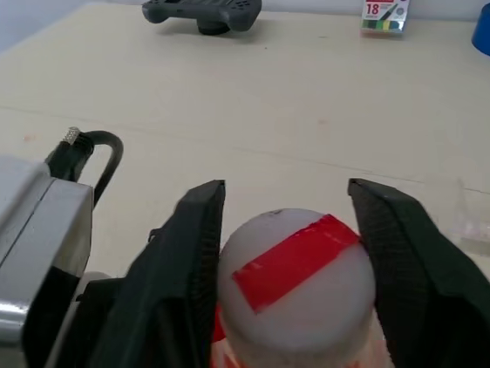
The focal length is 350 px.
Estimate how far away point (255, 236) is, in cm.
8.3
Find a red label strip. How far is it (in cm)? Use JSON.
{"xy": [273, 274], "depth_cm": 7.6}
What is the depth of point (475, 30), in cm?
50.2
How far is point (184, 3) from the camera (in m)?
0.578
